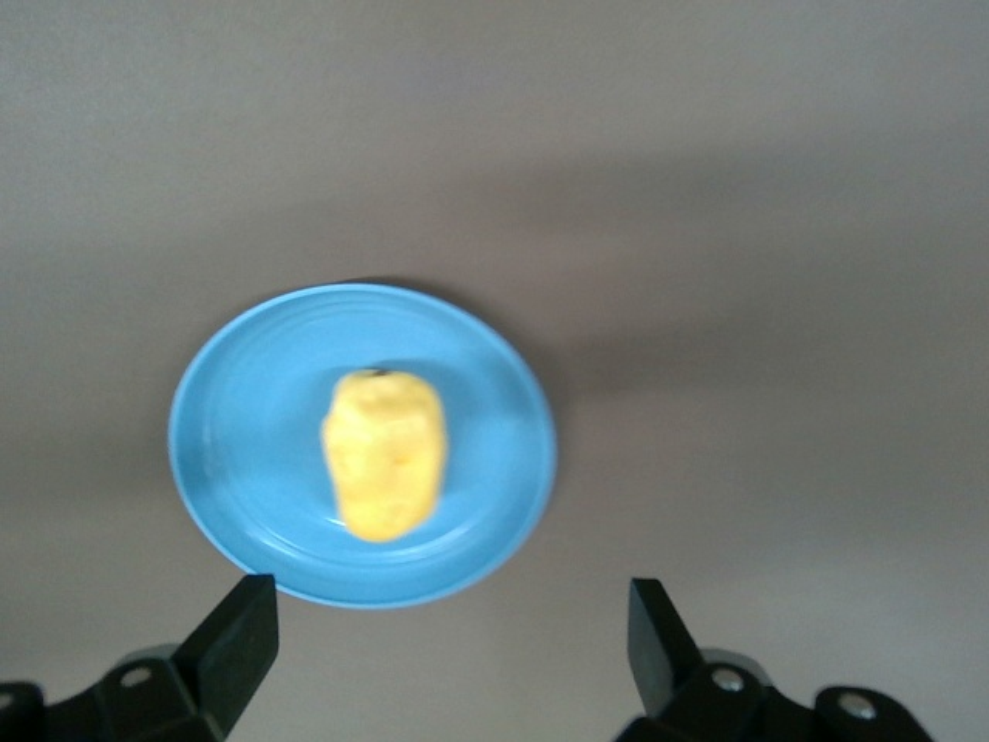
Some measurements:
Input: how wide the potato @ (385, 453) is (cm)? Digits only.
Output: 5.8
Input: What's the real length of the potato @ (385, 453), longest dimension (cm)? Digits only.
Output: 8.7
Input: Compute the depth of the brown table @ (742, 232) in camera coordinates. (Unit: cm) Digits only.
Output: 31.1
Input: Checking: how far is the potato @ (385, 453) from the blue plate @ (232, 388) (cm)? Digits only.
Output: 9.5
